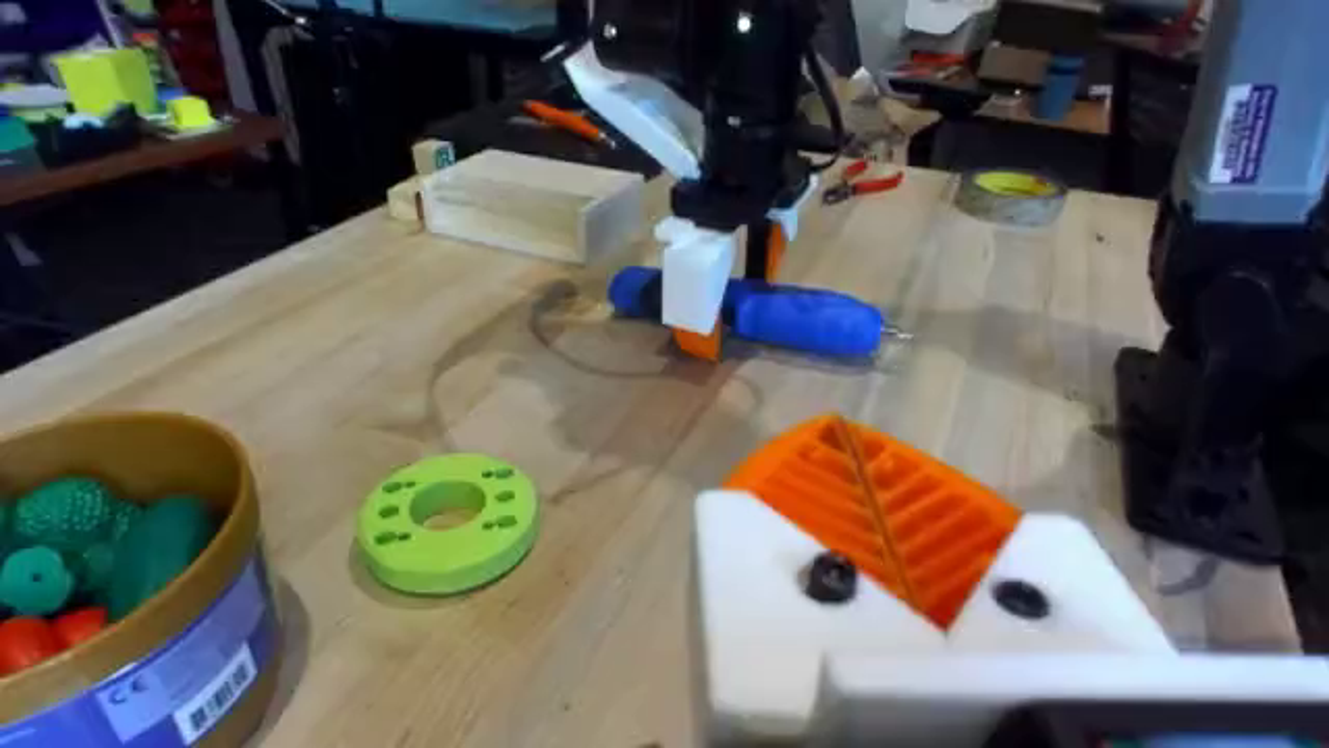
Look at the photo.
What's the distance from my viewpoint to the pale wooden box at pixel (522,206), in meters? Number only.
0.698
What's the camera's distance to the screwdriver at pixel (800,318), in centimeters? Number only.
52.8
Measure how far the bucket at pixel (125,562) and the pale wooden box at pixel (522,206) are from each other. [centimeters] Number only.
48.2
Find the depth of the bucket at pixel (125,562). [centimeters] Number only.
28.0
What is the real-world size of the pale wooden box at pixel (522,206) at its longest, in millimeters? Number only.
214
